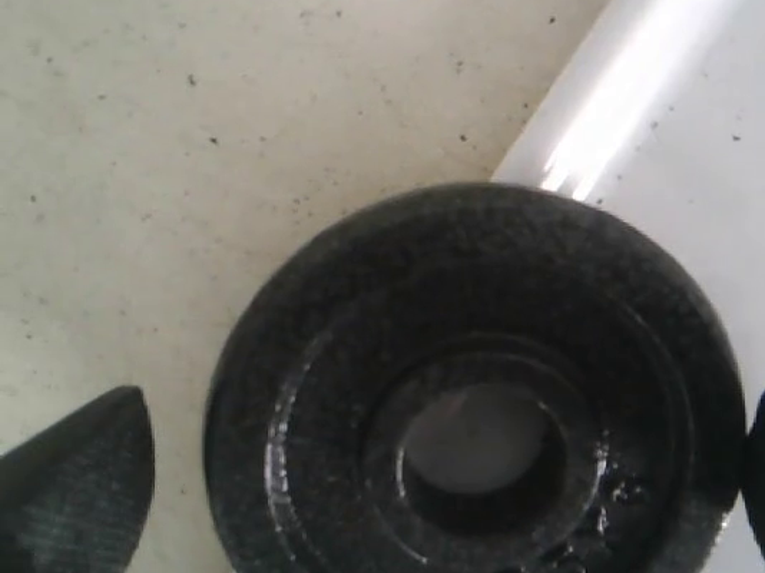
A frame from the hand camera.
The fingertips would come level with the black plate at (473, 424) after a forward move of 10 mm.
